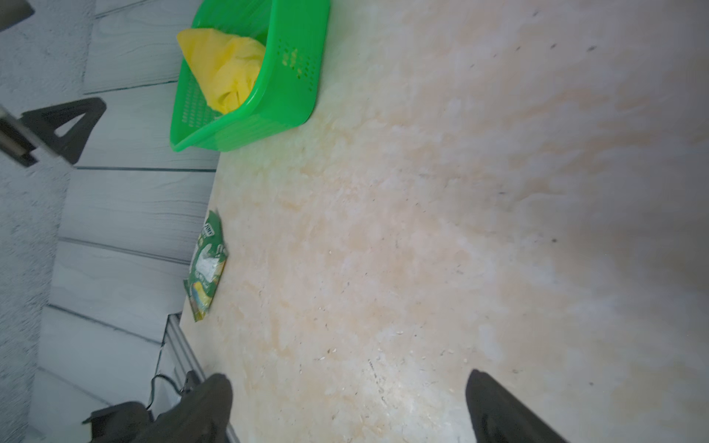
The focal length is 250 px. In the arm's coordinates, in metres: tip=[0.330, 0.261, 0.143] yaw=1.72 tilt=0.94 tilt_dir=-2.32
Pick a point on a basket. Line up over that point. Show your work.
Basket: at (292, 76)
Where the gripper would land: (468, 332)
Offset right in the picture ≈ -0.164 m
Offset up in the picture ≈ 0.270 m
Picture right, in the arm's axes = (cos(yaw), sin(yaw)) = (cos(1.72), sin(1.72)) = (-0.149, 0.989)
Picture up, in the arm's axes = (-sin(yaw), cos(yaw)) = (-0.989, -0.149)
Move = offset right × picture right + offset up × picture up = -0.164 × (-0.149, 0.989) + 0.270 × (-0.989, -0.149) = (-0.243, -0.202) m
New position = tip + move = (0.330, 0.261) + (-0.243, -0.202) = (0.087, 0.059) m
Length of the move = √((-0.243)² + (-0.202)²) = 0.316 m
Lined up before the move (within 0.02 m)? 0.316 ≥ 0.02, so no
